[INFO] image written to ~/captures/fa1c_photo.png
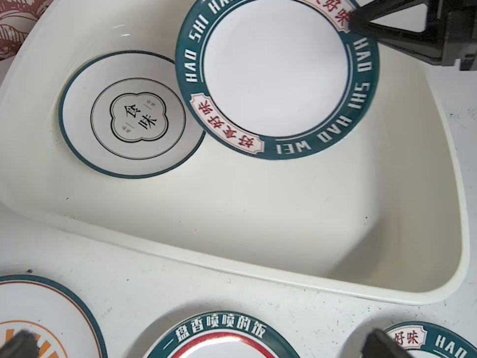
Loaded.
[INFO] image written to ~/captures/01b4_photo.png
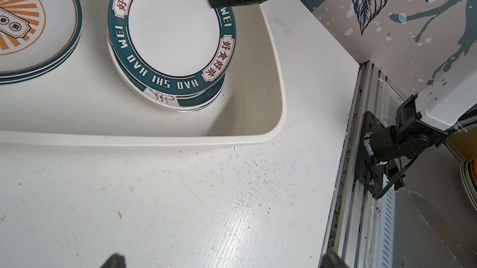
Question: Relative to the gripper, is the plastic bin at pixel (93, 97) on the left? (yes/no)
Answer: yes

